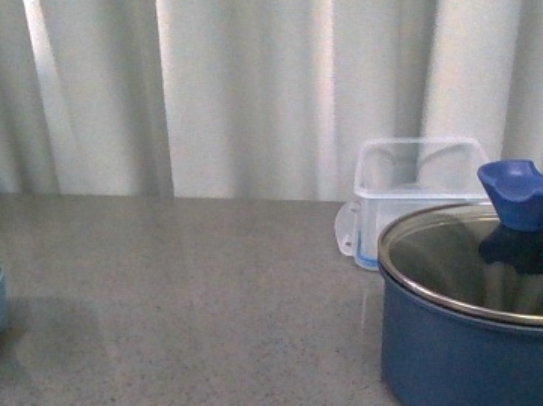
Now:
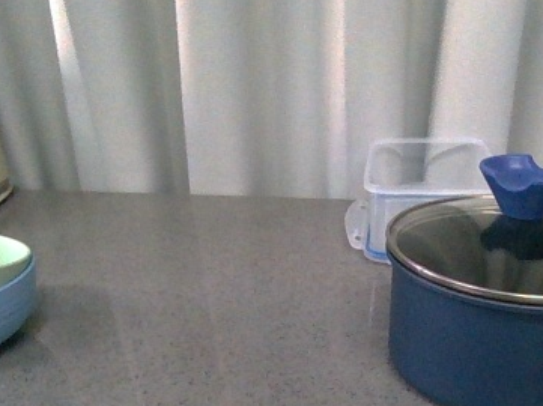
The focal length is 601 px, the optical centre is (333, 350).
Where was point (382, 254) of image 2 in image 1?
[374, 262]
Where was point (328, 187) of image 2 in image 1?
[318, 188]
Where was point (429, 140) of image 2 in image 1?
[422, 140]
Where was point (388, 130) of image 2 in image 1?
[379, 129]
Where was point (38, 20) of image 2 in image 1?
[11, 15]
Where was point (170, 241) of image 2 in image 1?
[152, 247]
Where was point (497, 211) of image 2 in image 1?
[495, 218]
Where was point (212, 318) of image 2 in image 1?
[195, 332]
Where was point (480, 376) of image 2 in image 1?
[480, 400]
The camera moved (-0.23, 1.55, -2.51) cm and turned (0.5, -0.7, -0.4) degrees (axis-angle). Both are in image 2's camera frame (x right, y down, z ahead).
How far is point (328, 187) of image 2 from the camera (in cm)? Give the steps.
In image 1: (318, 188)
Lens distortion: small
Corrected for the turn = (318, 188) rotated by (-0.5, 0.7, 0.4) degrees = (326, 194)
Parallax in y = 194 − 187 = 7 px, too small to triangulate
Estimated depth ≈ 77.3 cm
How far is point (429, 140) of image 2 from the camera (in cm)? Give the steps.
In image 1: (422, 140)
Lens distortion: small
Corrected for the turn = (422, 140) rotated by (-0.5, 0.7, 0.4) degrees = (431, 146)
Parallax in y = 146 − 140 = 6 px, too small to triangulate
Estimated depth ≈ 72.8 cm
